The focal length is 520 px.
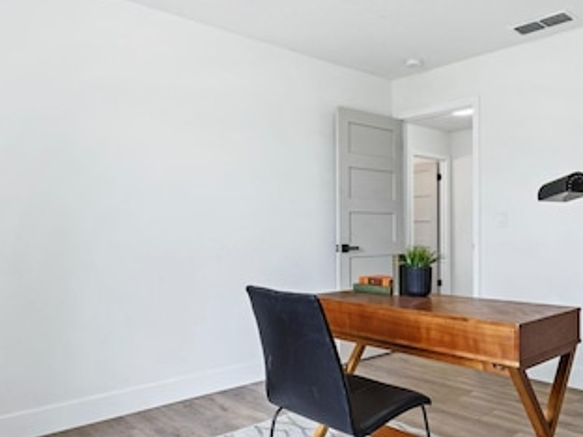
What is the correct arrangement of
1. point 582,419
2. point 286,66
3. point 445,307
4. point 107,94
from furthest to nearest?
point 286,66
point 107,94
point 582,419
point 445,307

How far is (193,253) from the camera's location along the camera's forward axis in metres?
3.66

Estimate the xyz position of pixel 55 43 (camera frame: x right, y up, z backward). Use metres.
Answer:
(-1.30, 0.98, -3.19)

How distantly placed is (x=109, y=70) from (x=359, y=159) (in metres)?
2.04

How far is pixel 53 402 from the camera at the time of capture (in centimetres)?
310

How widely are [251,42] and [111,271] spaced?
1.93 metres

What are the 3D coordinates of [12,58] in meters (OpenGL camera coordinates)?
(-1.46, 0.84, -3.05)

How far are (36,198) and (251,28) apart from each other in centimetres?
180

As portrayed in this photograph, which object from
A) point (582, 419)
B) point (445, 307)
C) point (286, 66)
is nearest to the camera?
point (445, 307)

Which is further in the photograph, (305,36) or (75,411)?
(305,36)

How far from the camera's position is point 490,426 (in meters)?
2.79

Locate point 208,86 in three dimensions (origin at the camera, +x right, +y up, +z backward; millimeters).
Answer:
(-548, 907, -3780)

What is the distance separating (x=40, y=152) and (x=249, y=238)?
56.9 inches

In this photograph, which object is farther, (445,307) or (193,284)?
(193,284)

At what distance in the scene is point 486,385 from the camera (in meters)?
3.54

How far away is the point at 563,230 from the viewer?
3527mm

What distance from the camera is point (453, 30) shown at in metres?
3.66

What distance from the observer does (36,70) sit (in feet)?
10.2

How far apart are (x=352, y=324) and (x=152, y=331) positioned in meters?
1.65

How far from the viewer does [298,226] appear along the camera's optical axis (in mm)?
4220

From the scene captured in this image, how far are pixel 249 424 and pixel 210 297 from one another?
0.99m

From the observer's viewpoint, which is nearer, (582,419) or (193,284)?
(582,419)

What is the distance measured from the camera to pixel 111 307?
3.31 meters
